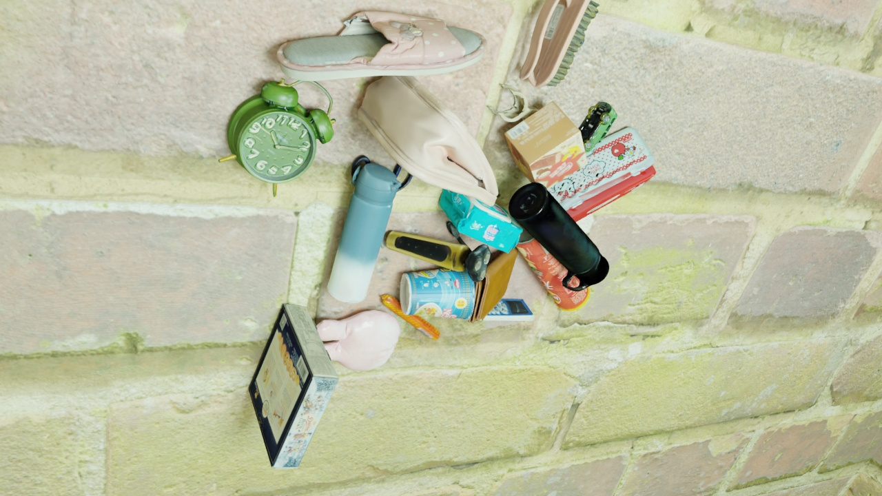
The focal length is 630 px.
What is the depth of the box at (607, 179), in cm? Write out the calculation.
Opposite edges: (557, 200), (647, 145)
Physical size across the view ≈ 18.5 cm
Size in the image = √((647 - 557)² + (200 - 145)²) = 105 px
Depth = focal length × physical size / size in the image = 630 × 18.5 / 105 = 111.0 cm
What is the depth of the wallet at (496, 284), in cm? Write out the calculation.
Opposite edges: (515, 249), (469, 320)
Physical size across the view ≈ 14.9 cm
Size in the image = √((515 - 469)² + (320 - 249)²) = 85 px
Depth = focal length × physical size / size in the image = 630 × 14.9 / 85 = 110.4 cm
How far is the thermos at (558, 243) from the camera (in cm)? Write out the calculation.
Opposite edges: (520, 187), (593, 285)
Physical size across the view ≈ 20.1 cm
Size in the image = √((593 - 520)² + (285 - 187)²) = 122 px
Depth = focal length × physical size / size in the image = 630 × 20.1 / 122 = 103.8 cm
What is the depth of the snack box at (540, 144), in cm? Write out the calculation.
Opposite edges: (530, 114), (571, 174)
Physical size across the view ≈ 11.3 cm
Size in the image = √((571 - 530)² + (174 - 114)²) = 73 px
Depth = focal length × physical size / size in the image = 630 × 11.3 / 73 = 97.5 cm
